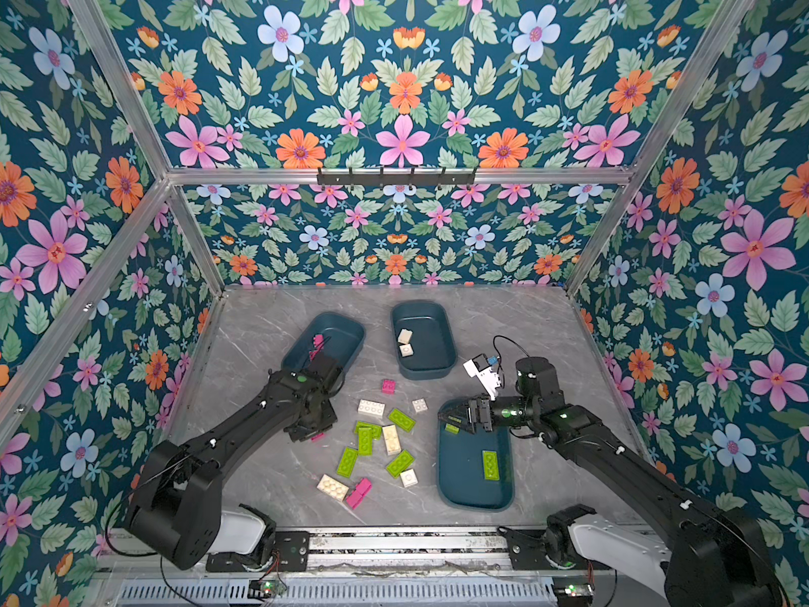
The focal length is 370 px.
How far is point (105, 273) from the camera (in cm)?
71.8
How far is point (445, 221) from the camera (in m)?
1.075
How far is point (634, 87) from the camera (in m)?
0.804
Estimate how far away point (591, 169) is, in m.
0.946
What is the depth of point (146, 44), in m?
0.740
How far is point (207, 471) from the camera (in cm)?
42.9
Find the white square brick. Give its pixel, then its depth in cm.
(405, 335), 108.0 cm
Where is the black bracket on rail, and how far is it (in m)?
(350, 178), 0.934 m
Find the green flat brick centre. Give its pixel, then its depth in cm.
(376, 431), 91.2 cm
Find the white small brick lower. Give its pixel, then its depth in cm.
(409, 478), 84.0 cm
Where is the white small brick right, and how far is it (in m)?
(419, 405), 0.948 m
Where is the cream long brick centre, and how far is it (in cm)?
(391, 438), 89.7 cm
